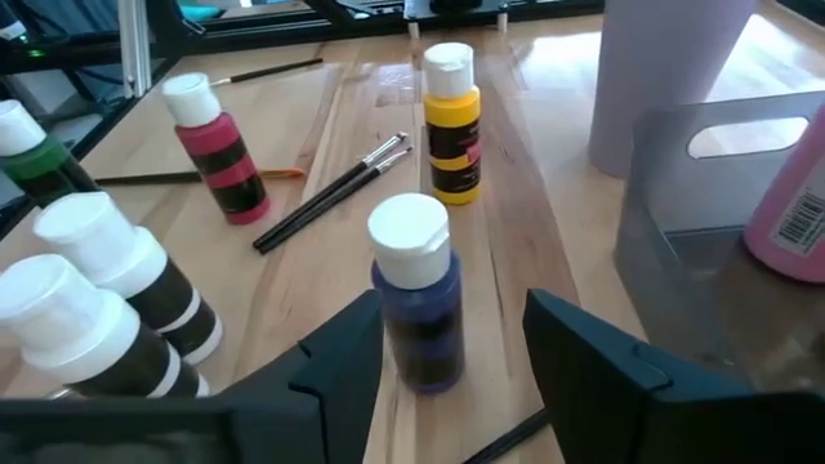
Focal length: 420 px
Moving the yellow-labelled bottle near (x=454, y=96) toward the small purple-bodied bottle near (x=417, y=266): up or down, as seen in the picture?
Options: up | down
down
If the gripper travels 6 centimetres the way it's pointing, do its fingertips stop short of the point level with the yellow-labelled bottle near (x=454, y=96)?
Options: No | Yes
Yes
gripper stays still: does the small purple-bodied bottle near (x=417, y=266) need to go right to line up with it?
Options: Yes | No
Yes
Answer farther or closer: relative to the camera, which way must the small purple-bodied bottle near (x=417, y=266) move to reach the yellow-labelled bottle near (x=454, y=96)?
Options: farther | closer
farther
